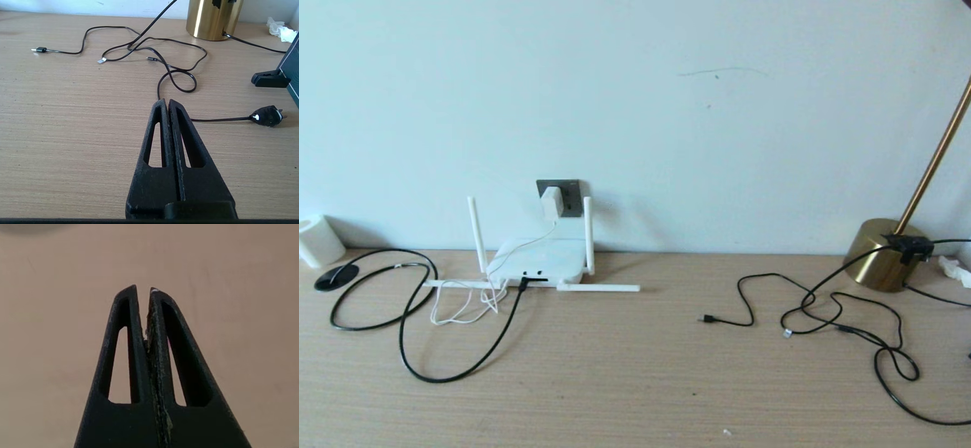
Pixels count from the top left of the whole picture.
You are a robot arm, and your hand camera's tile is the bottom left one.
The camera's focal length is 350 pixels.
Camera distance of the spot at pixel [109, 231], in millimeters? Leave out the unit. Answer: 307
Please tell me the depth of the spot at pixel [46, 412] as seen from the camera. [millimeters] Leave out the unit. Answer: 246
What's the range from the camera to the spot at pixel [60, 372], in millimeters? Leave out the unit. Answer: 257
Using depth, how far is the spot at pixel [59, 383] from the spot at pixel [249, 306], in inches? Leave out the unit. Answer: 6.1
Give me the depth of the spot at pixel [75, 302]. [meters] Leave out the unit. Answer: 0.278
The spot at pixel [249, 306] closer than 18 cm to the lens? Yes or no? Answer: no
